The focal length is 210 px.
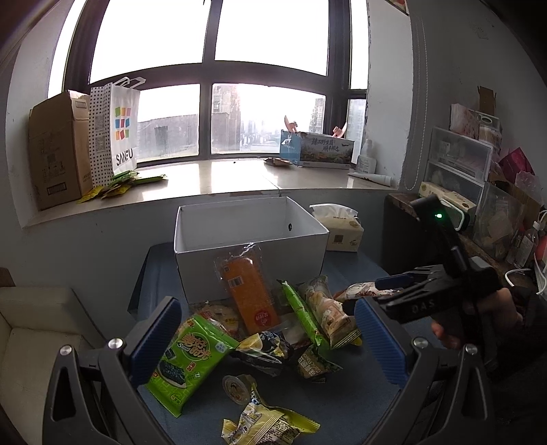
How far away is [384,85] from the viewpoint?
0.66 meters

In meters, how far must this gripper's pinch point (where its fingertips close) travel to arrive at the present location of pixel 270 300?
0.21

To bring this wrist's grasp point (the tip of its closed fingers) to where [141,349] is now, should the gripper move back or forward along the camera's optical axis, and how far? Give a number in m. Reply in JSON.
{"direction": "back", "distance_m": 0.065}

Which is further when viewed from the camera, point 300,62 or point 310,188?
point 300,62

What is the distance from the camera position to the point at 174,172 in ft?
2.42

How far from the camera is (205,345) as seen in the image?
0.26m

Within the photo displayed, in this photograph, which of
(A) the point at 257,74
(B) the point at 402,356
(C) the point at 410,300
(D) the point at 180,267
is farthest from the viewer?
(A) the point at 257,74

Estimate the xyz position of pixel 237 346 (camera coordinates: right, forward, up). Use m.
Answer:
(-0.045, 0.263, -0.152)

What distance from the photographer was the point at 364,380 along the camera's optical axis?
0.823 ft

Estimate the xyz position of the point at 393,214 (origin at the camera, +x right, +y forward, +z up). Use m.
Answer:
(0.555, 0.824, 0.102)

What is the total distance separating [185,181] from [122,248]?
291 millimetres

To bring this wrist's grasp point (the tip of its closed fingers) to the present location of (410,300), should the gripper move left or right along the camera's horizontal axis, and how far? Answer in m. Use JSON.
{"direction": "right", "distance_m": 0.120}

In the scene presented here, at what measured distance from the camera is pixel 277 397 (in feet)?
0.76

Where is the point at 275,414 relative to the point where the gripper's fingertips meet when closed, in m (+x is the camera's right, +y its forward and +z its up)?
(0.007, 0.046, -0.167)

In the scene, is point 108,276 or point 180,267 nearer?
point 180,267

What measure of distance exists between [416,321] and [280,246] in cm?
34.1

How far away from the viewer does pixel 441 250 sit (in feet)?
0.46

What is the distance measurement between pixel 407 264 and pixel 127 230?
1409mm

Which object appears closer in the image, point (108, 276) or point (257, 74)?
point (108, 276)

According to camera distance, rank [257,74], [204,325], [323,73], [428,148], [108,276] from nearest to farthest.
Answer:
[204,325] → [108,276] → [428,148] → [257,74] → [323,73]

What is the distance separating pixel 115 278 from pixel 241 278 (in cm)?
50.6

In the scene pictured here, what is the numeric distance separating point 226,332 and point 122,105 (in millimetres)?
902

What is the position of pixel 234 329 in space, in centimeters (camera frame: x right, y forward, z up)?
(-5.8, 32.0, -15.1)

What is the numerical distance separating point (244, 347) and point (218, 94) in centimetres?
107.6

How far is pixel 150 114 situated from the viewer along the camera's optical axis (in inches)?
31.02

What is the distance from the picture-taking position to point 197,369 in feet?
0.77

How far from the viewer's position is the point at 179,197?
1.667 feet
